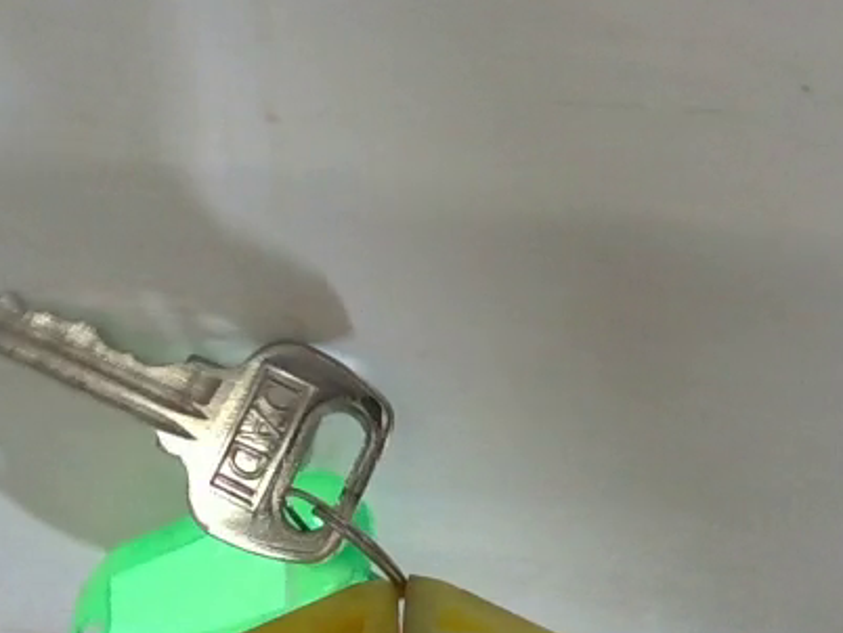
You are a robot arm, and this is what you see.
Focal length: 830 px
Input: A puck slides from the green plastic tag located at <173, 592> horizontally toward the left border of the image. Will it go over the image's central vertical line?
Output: no
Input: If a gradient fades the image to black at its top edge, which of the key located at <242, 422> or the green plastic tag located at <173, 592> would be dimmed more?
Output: the key
